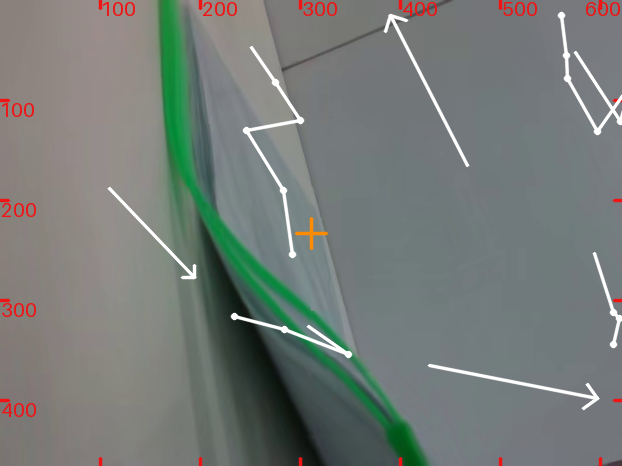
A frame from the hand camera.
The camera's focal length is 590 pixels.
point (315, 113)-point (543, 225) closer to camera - point (543, 225)
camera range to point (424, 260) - 44.5 cm
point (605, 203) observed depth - 42.8 cm
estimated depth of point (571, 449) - 37.8 cm
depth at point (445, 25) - 51.3 cm
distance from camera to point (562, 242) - 42.6 cm
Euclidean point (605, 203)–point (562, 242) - 4.3 cm
